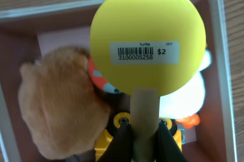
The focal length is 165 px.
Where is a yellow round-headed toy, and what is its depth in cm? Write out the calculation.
Position in the image: (147, 36)
Endpoints: (90, 38), (206, 38)
Span in pixels = 206 - 90 = 116 px
Actual span: about 5.6 cm
Distance from the camera = focal length * actual span / span in pixels = 165 * 5.6 / 116 = 8.0 cm
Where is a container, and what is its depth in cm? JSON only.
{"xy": [224, 56], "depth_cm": 14.7}
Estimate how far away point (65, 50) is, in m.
0.17
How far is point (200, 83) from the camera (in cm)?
16.0
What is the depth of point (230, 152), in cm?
16.5
